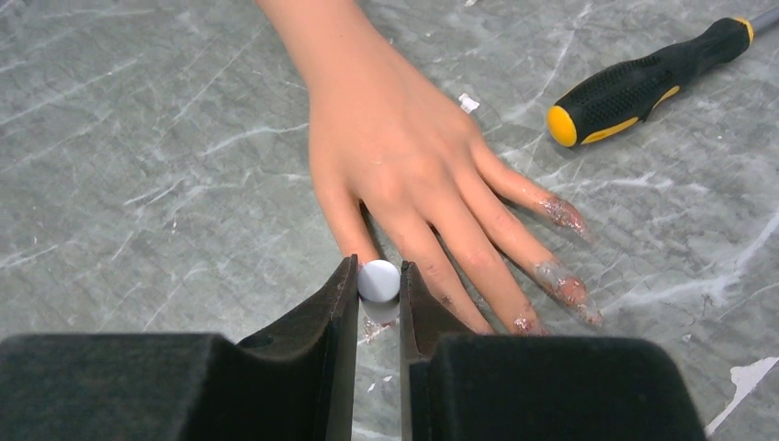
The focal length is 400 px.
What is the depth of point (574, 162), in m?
0.20
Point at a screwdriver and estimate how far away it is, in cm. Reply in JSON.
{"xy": [612, 101], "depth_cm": 17.8}
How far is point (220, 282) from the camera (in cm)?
21.9
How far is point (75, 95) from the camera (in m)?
0.27
